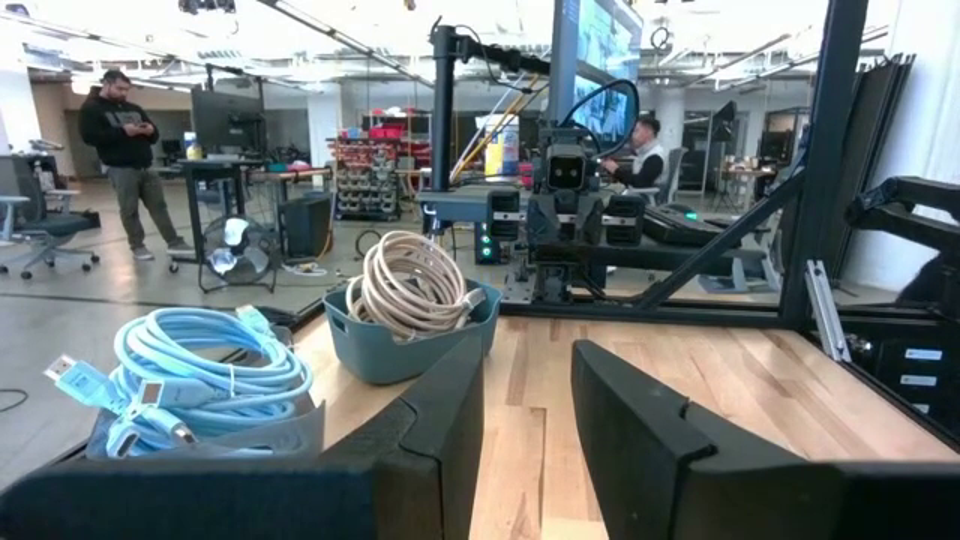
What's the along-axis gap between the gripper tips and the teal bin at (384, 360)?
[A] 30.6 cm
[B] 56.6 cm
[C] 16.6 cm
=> A
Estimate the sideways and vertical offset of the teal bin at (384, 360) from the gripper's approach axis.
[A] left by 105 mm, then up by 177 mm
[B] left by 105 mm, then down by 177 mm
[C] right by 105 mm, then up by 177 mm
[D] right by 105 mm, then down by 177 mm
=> B
